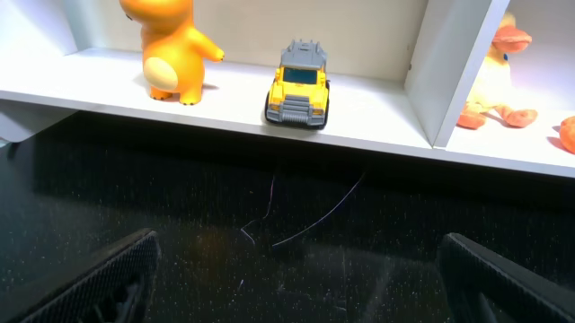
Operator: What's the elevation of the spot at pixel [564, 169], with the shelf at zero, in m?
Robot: 0.000 meters.
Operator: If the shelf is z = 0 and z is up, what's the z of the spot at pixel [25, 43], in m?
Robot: 0.027 meters.
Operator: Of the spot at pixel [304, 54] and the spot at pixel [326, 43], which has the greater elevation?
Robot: The spot at pixel [304, 54].
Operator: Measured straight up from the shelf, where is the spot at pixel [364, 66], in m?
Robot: 0.016 meters.
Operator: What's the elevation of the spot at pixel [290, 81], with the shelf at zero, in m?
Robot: 0.049 meters.
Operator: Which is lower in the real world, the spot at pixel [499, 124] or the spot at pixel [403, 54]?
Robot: The spot at pixel [499, 124].
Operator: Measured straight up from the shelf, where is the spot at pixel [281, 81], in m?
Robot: 0.048 meters.
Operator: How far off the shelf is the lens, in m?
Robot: 0.153 meters.
